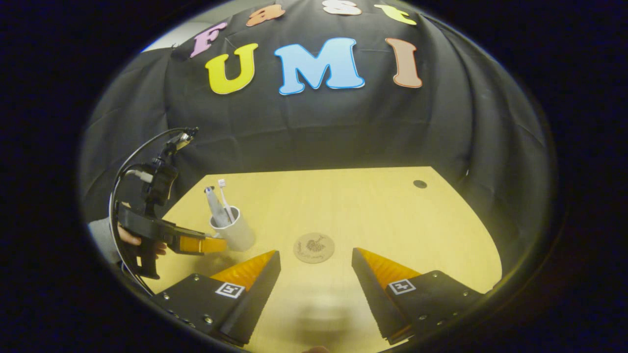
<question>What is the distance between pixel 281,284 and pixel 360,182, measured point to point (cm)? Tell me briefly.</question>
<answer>Around 43.7 centimeters.</answer>
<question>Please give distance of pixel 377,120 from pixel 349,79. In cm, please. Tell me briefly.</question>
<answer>Straight line: 22.6 centimeters.</answer>
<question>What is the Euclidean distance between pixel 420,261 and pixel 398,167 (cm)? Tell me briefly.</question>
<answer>It's about 46.9 centimeters.</answer>
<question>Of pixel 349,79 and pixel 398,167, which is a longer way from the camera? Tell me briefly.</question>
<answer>The farther one is pixel 398,167.</answer>
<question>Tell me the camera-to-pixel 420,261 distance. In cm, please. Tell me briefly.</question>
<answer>Around 23.4 centimeters.</answer>
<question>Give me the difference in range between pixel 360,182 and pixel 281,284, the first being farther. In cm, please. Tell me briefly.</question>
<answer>by 30.4 centimeters</answer>
